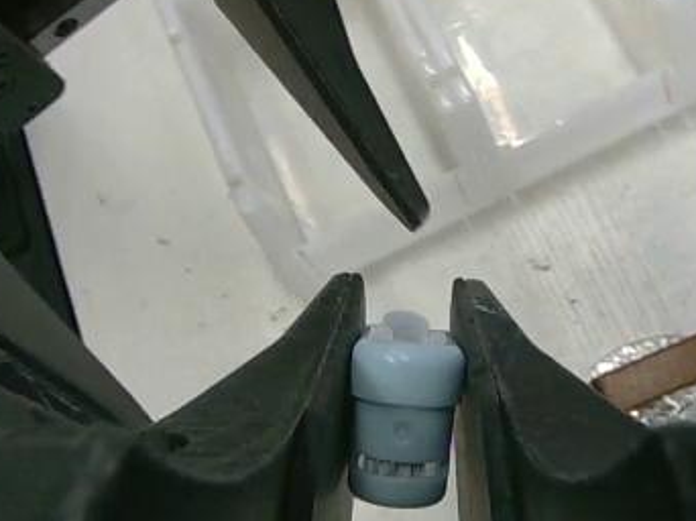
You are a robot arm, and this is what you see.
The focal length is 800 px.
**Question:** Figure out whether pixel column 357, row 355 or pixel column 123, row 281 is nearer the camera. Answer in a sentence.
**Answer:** Comparing how far pixel column 123, row 281 and pixel column 357, row 355 are from the camera, the nearer is pixel column 357, row 355.

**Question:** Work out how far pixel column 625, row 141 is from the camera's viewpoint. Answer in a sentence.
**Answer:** Judging by eye, pixel column 625, row 141 is 44 cm from the camera.

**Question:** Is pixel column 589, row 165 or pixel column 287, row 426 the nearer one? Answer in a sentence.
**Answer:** Between pixel column 589, row 165 and pixel column 287, row 426, the lens is nearest to pixel column 287, row 426.

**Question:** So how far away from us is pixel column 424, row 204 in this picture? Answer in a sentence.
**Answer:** From the viewpoint of this photo, pixel column 424, row 204 is 18 cm away.

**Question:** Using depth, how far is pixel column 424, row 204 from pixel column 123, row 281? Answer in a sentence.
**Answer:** The segment joining pixel column 424, row 204 and pixel column 123, row 281 has a length of 36 cm.

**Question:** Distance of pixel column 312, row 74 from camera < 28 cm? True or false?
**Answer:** true

